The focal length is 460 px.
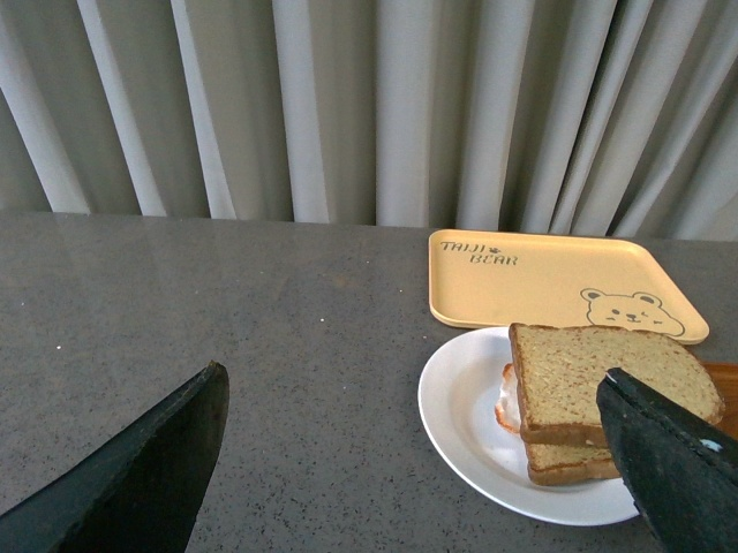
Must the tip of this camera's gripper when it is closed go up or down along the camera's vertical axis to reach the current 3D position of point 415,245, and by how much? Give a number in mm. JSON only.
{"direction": "up", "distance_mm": 76}

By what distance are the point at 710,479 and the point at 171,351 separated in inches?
19.01

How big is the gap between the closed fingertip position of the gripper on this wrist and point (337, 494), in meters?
0.274

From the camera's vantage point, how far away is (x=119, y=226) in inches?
28.91

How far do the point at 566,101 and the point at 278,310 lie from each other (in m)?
0.452

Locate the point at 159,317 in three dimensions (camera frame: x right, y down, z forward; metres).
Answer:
(-0.240, 0.040, 0.528)

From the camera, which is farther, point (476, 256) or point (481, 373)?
point (476, 256)

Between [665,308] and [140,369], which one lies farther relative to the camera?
[665,308]

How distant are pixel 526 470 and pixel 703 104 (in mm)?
535

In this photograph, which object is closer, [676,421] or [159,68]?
[676,421]

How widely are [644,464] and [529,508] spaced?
0.826 ft

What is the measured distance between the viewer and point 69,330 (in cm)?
51.1

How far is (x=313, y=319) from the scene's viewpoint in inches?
20.65

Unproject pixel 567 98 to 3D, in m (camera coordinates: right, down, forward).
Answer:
(0.257, -0.237, 0.588)

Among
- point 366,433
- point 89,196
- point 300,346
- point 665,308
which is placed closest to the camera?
point 366,433

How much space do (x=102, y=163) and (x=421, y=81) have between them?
1.719 ft

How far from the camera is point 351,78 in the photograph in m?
0.619

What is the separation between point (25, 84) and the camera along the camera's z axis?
0.630 metres

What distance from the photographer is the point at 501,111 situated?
23.78 inches

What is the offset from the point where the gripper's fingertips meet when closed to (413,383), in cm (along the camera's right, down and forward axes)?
(3.4, 7.4, 33.6)

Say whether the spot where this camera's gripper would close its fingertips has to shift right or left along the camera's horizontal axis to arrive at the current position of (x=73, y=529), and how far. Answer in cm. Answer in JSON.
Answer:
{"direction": "left", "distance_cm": 4.6}

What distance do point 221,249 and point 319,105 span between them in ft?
0.810

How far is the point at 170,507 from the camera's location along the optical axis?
0.254 ft

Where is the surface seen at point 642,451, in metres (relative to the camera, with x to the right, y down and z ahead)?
(0.051, 0.032, 0.086)

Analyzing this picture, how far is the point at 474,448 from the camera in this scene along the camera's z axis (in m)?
0.362

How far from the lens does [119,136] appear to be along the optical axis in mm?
662

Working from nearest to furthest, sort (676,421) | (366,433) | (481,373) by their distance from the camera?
(676,421) < (366,433) < (481,373)
